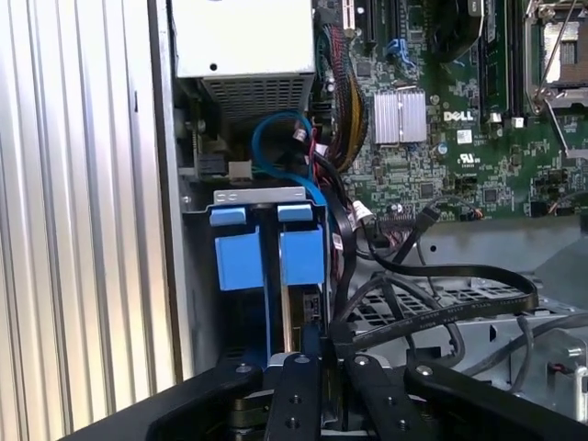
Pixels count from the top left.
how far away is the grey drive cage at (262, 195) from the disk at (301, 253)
3.3 cm

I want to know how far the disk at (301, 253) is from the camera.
17.5 cm

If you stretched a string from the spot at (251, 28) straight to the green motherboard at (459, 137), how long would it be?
22.2 cm

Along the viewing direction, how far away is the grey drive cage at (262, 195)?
17.3 cm

